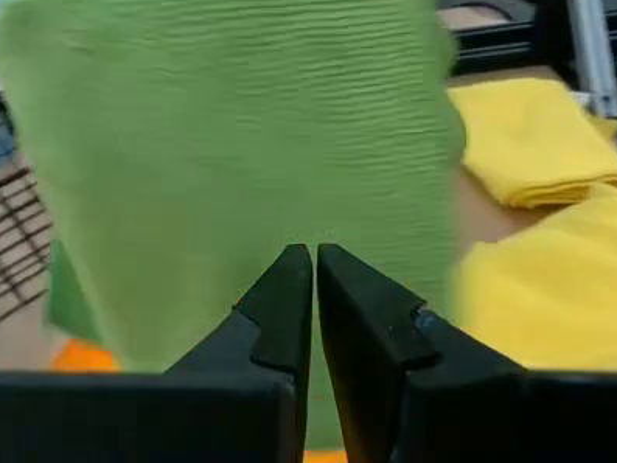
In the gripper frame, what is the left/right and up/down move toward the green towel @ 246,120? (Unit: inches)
Move the gripper 0.6 in left and 1.1 in up.
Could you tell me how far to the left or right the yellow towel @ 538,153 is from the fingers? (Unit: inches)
Roughly 8.2 in right.
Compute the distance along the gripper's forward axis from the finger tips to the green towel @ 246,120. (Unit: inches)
About 0.9 in.
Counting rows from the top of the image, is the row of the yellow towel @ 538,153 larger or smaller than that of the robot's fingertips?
The row number is smaller for the yellow towel @ 538,153.
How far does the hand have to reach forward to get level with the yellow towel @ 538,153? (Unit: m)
It's 0.290 m.
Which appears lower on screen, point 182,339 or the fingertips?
Point 182,339 is lower in the photo.
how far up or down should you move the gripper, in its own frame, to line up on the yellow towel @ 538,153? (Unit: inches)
Move the gripper 2.2 in down.
